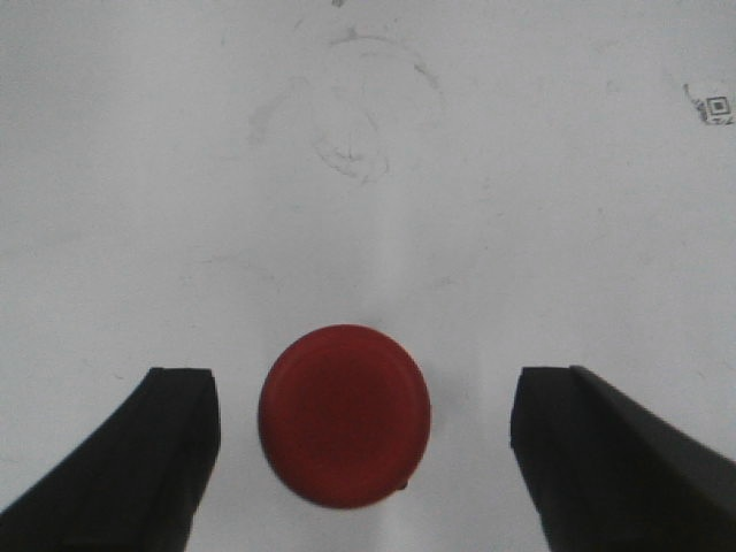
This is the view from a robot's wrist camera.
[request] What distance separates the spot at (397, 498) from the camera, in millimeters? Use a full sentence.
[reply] From the lens, the spot at (397, 498) is about 191 millimetres away.
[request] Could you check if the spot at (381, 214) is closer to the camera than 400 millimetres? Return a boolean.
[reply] True
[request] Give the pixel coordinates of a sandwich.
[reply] I don't see any sandwich in this image.
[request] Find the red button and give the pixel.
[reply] (346, 415)
